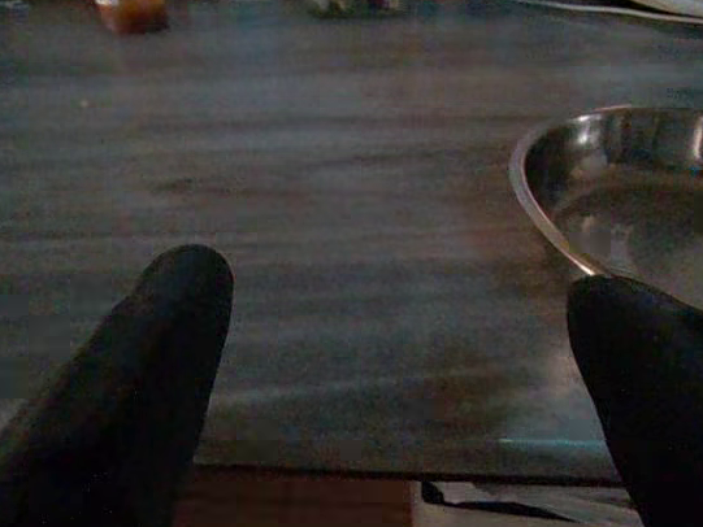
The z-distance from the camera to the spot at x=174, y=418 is 7 centimeters.
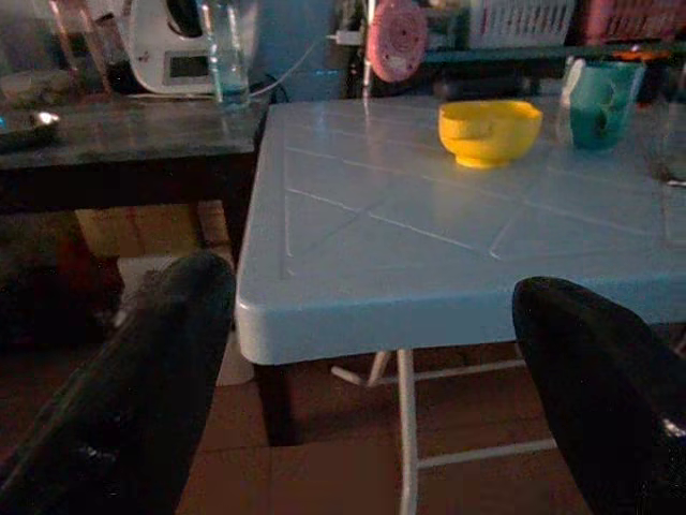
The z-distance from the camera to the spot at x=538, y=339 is 9 centimeters.
